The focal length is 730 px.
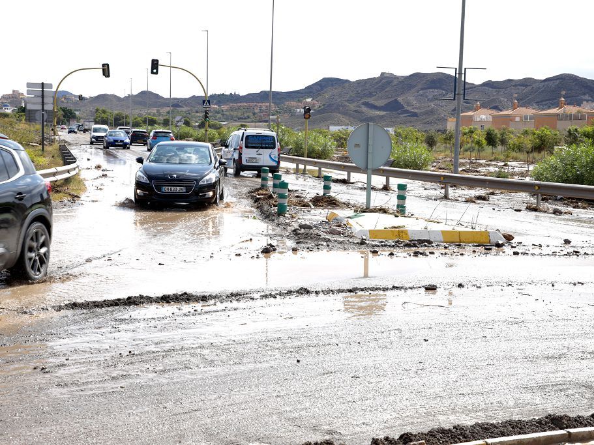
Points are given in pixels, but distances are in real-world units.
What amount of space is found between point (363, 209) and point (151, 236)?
17.0 ft

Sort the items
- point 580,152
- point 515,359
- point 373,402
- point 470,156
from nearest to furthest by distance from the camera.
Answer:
point 373,402 < point 515,359 < point 580,152 < point 470,156

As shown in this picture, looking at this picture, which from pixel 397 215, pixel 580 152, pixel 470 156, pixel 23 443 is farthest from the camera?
pixel 470 156

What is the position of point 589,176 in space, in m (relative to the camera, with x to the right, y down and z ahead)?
(9.23, -1.44, 23.16)

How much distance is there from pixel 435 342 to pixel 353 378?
137 cm

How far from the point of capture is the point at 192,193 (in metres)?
17.2

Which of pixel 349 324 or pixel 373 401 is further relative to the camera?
pixel 349 324

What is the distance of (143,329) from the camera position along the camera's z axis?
665 centimetres

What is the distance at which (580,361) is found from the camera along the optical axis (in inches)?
235

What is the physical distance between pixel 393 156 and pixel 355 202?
15.6 meters

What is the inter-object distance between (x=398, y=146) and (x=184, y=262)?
2702cm

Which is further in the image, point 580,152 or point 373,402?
point 580,152

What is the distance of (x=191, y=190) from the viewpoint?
56.6 feet

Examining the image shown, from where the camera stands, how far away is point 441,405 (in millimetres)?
4862

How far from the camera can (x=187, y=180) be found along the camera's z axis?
17.2 metres

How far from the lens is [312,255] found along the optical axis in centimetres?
1139

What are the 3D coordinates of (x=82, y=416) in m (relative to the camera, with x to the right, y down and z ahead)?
(-1.32, 1.19, 4.50)

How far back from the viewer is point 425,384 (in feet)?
17.4

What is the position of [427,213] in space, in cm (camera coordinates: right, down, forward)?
(322, -23, 1810)

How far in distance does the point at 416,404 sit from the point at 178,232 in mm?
9319

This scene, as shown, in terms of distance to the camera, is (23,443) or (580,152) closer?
(23,443)

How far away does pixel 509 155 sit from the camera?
72.6 m

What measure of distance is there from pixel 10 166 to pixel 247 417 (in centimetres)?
504
